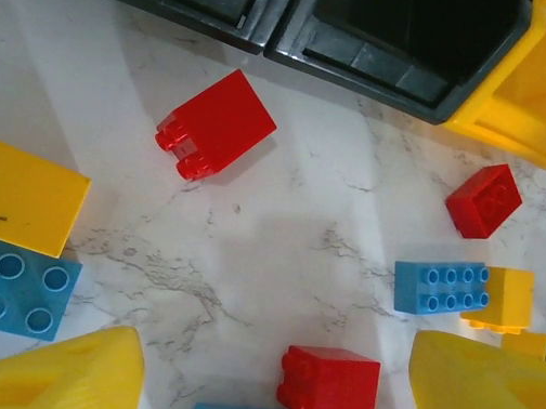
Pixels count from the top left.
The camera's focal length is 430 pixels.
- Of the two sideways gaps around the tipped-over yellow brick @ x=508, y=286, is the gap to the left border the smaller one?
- No
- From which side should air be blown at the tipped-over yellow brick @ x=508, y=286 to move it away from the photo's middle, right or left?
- Left
